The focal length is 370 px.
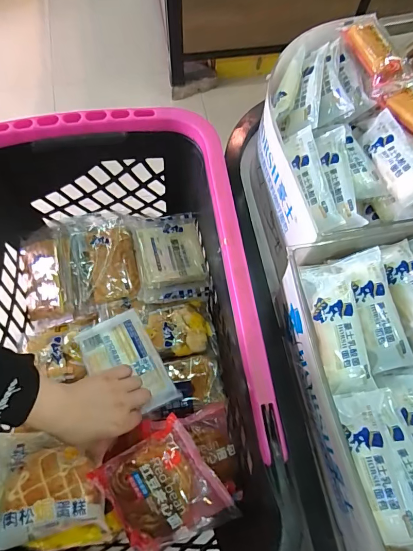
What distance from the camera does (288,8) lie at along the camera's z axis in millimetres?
1246

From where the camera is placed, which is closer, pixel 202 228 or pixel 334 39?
pixel 334 39

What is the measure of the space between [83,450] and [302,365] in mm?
303

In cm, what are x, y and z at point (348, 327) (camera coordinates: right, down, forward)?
(13.3, 4.8, 34.4)

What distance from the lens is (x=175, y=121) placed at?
1.630 feet

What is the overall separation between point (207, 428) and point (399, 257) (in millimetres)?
316

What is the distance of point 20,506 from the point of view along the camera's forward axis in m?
0.431

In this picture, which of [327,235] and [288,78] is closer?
[327,235]

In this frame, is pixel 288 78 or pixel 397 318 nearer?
pixel 397 318

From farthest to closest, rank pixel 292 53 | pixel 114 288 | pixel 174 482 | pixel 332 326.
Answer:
pixel 114 288 > pixel 292 53 > pixel 174 482 > pixel 332 326

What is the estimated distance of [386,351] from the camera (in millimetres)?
357

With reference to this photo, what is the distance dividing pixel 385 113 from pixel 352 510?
418 mm

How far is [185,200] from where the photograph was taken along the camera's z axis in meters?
0.644

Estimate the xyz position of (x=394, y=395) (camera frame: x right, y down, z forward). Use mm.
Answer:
(178, 113, 347)

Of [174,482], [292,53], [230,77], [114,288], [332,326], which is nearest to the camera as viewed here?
[332,326]

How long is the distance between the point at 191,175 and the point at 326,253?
27.6 centimetres

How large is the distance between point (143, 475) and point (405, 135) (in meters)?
0.476

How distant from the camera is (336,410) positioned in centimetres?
33.4

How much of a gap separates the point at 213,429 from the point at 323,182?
0.337 m

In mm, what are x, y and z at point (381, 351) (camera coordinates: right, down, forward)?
(170, 74, 357)

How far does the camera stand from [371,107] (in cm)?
44.7

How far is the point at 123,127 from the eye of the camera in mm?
503

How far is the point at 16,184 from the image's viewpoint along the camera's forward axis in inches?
21.68
